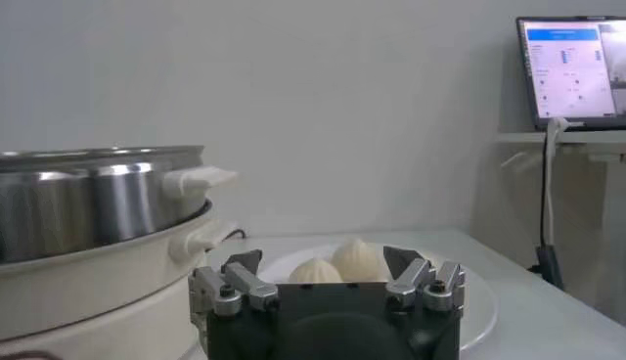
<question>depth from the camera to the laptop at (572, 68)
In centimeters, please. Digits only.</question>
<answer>71.4</answer>
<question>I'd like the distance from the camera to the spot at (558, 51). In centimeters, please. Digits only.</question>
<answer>71.6</answer>
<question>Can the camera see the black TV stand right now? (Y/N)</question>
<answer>N</answer>
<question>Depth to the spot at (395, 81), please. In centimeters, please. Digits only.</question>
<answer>72.4</answer>
